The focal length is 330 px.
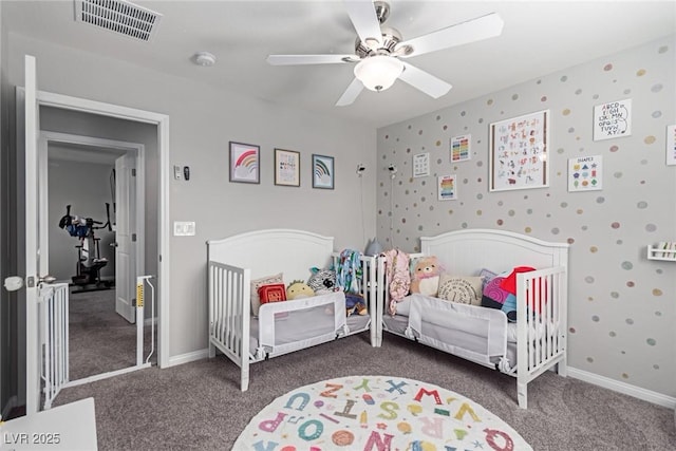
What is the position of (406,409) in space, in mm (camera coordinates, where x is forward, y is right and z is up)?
(2010, 411, -1110)

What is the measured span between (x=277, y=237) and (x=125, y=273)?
216 cm

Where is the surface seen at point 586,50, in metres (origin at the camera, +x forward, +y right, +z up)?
(2.23, 1.67, 1.17)

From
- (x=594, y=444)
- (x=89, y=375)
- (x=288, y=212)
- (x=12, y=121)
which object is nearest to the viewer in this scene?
(x=594, y=444)

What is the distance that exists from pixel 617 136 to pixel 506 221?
36.9 inches

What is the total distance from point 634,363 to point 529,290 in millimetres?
913

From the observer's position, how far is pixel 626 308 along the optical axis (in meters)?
2.23

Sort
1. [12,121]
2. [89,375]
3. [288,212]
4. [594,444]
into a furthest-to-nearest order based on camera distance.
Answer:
[288,212], [89,375], [12,121], [594,444]

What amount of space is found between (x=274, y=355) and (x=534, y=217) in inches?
90.1

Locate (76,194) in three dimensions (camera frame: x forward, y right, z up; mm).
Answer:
(6160, -4838, 567)

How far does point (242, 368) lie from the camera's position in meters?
2.24

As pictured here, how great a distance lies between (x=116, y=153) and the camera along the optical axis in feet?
17.2

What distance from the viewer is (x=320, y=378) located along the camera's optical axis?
2.43 meters

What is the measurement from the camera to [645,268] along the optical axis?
2.15m

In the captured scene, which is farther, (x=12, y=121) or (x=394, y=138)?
(x=394, y=138)

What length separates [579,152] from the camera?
2422mm

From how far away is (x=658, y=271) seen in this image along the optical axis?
2098 millimetres

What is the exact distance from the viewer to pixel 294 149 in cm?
335

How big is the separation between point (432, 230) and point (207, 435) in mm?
2598

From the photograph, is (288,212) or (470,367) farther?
(288,212)

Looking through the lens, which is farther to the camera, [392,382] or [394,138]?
[394,138]

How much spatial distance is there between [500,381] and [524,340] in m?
0.51

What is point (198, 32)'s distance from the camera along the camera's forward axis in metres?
2.02
